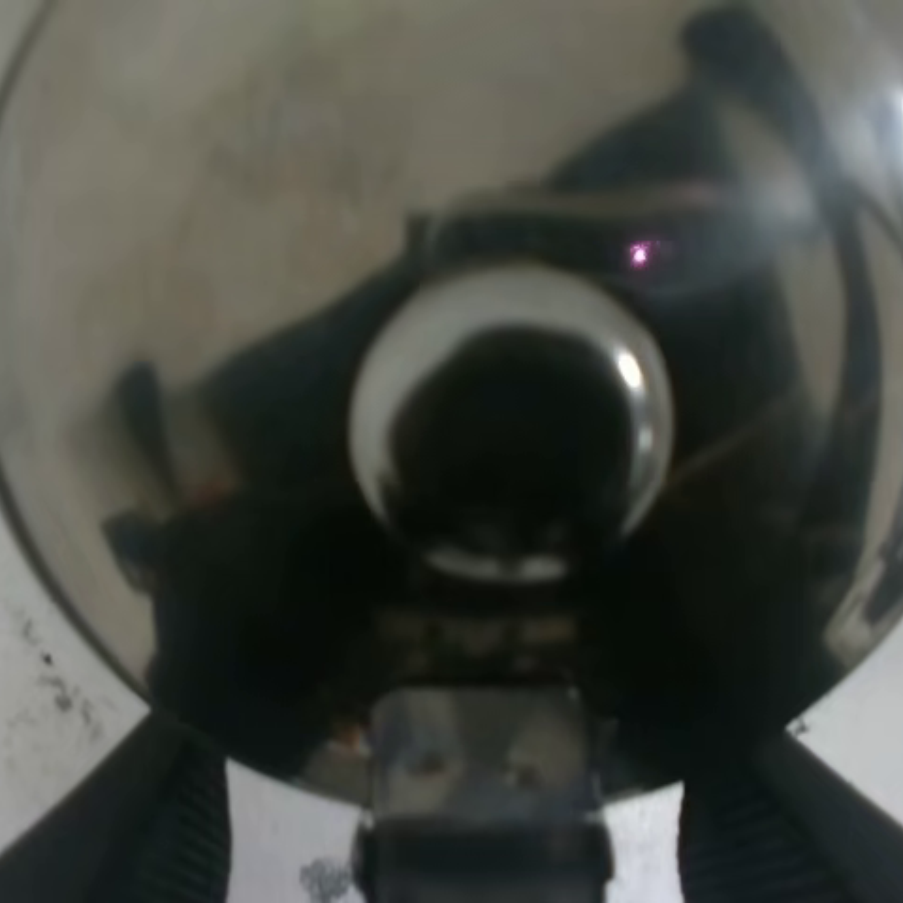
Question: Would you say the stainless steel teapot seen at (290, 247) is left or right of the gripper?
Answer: Left.

